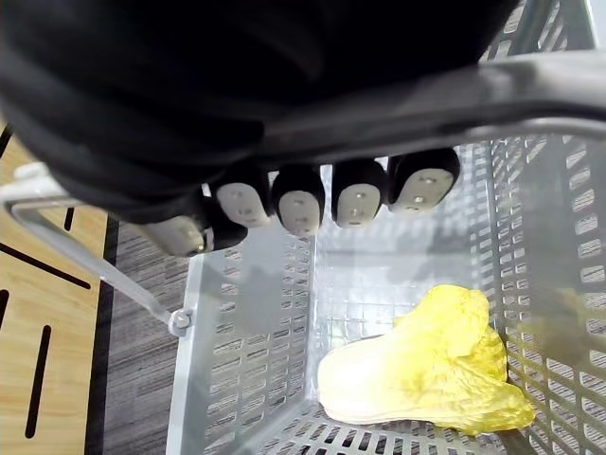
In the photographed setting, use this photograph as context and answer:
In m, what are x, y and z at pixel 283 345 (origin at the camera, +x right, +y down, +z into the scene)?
(-0.013, 0.107, 0.283)

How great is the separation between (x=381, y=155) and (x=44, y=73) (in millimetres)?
67

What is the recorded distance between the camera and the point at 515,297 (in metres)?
0.240

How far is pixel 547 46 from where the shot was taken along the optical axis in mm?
171

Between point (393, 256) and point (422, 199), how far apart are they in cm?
24.9

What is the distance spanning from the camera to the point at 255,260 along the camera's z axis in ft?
0.812

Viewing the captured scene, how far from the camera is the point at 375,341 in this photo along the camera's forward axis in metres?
0.277

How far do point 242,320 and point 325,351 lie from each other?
12.7 cm

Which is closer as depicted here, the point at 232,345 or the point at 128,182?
the point at 128,182

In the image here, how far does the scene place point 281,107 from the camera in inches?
2.37

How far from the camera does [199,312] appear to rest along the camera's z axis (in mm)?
195

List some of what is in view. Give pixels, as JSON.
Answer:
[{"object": "pale yellow cabbage", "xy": [417, 365]}]

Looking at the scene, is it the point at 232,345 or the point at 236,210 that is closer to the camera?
the point at 236,210

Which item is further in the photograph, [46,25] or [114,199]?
[114,199]

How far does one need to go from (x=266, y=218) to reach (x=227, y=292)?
0.469ft

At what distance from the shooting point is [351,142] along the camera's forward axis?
0.067 metres

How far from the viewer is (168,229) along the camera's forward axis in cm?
8.2

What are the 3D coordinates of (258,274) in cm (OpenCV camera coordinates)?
(-3.4, 3.3, 25.0)
